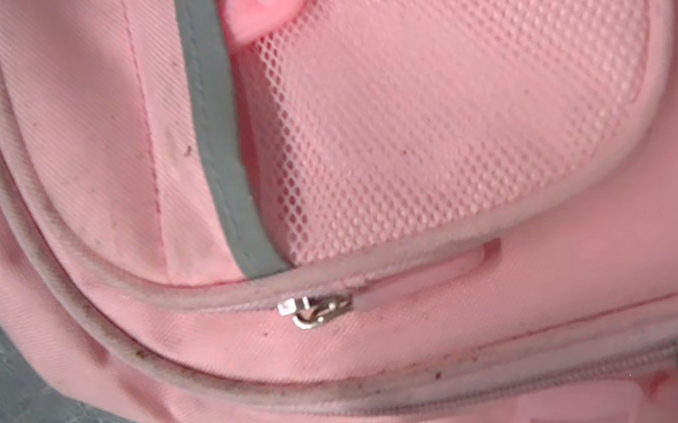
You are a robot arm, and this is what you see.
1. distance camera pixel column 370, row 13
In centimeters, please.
11.9 centimeters
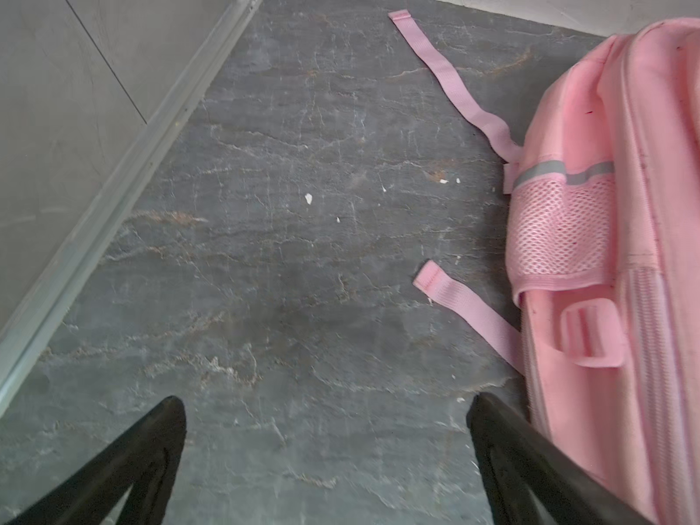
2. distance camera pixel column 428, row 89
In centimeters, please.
33.0 centimeters
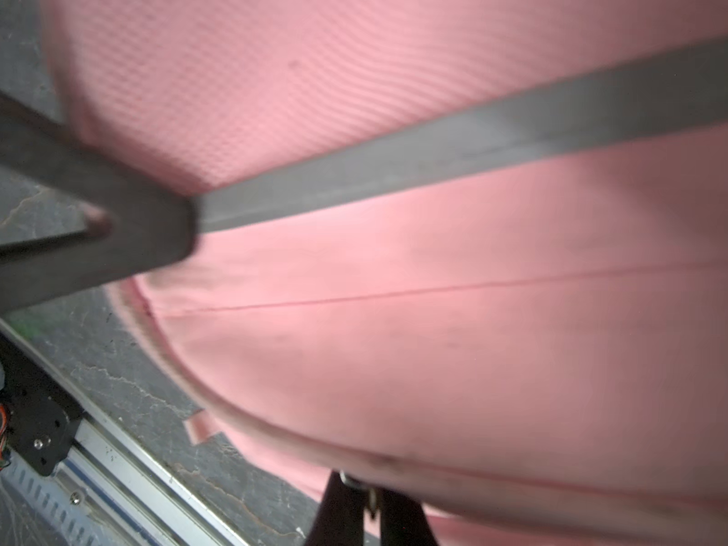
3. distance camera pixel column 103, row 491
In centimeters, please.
26.6 centimeters
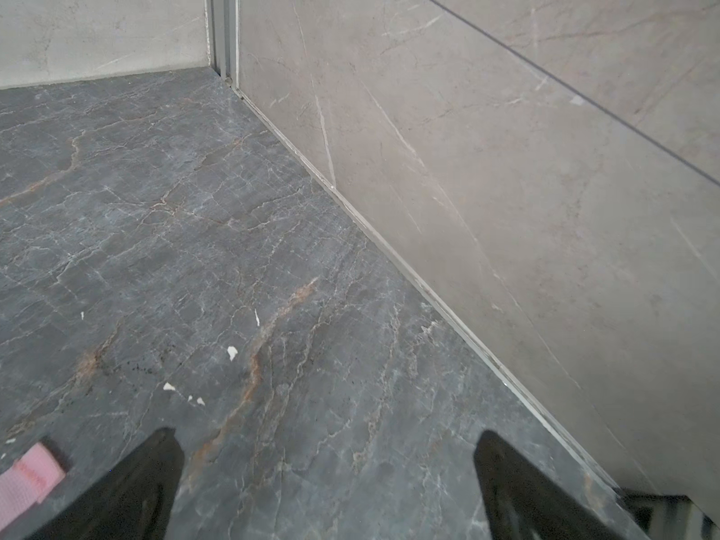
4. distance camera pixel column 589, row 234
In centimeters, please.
25.9 centimeters
